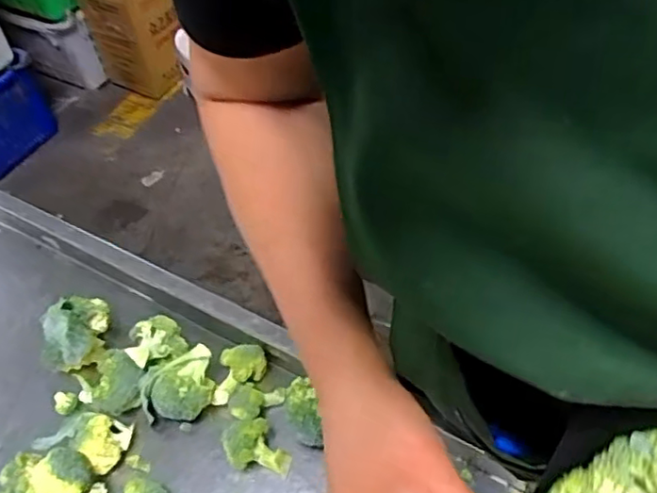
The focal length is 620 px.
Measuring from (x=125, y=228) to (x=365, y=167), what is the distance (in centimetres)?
158.8

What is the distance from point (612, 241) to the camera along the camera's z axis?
0.208m

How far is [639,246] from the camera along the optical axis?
0.204m

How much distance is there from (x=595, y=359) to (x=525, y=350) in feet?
0.099

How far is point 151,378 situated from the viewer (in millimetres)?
545

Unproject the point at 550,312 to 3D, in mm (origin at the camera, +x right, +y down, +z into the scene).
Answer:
(88, 26, 244)

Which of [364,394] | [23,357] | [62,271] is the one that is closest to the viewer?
[364,394]

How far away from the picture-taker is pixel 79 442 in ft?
1.699

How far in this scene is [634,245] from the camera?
0.673ft

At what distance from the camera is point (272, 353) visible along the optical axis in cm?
57.0

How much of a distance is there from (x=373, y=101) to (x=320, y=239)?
15.0 cm

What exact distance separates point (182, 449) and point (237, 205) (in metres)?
0.267

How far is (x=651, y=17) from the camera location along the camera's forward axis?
0.160 m

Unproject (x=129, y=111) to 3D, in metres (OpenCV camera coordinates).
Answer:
(-0.661, -0.448, 2.049)

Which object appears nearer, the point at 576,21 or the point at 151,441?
the point at 576,21

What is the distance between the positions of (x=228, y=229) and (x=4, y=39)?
0.897 metres

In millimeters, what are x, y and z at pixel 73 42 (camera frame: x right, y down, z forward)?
(-809, -645, 1954)

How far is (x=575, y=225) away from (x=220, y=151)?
0.849ft

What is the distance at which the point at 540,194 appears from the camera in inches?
8.27

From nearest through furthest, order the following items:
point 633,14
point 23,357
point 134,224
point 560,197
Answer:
point 633,14
point 560,197
point 23,357
point 134,224

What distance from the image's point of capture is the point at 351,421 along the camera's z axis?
12.25 inches

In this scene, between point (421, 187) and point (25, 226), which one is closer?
point (421, 187)
